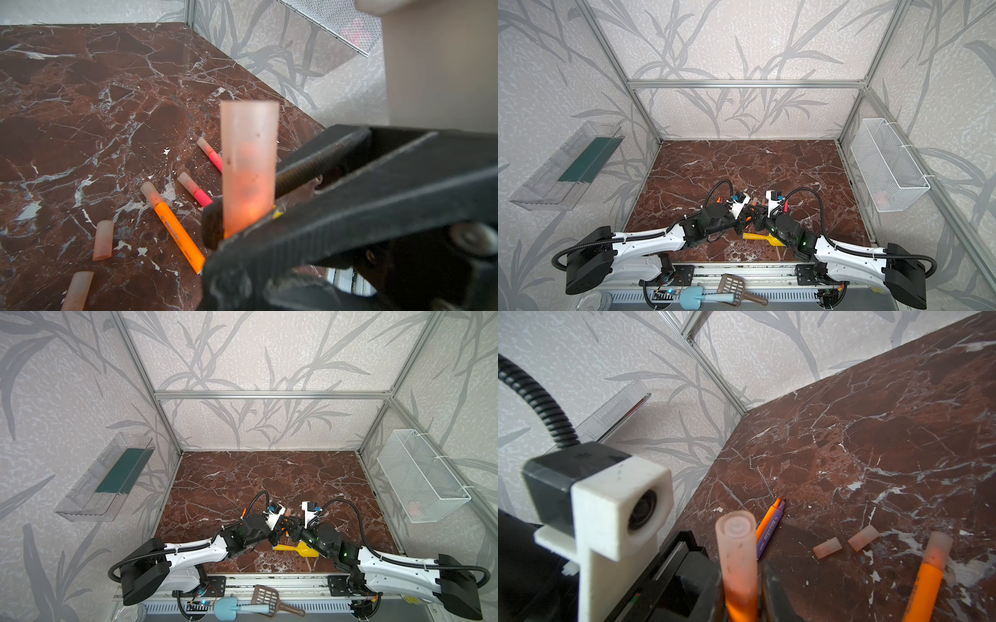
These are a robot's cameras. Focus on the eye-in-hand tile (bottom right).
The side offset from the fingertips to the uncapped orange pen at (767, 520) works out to 2.2 inches to the right.
